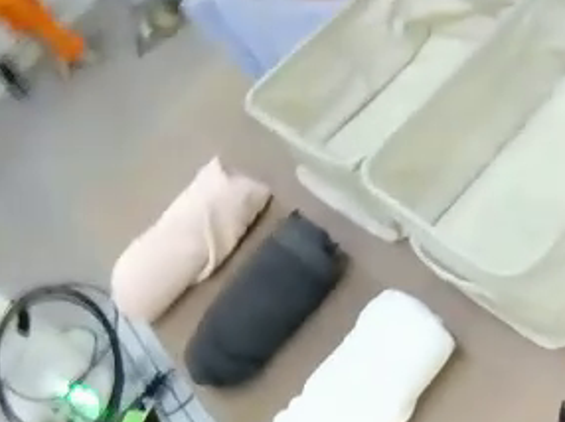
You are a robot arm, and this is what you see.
Q: distance between the surface at (133,346) and the surface at (358,397) (centimetres)? Digits only. 60.6
Depth reading at the surface at (0,284) (centimetres)? Digits only. 299.7
Answer this for the image: the surface at (56,73) closer to the camera than the surface at (133,346)? (Y/N) N.
Judging from the image, how far is the surface at (0,284) from the surface at (301,95) (centimetres)? Digits only. 252.4
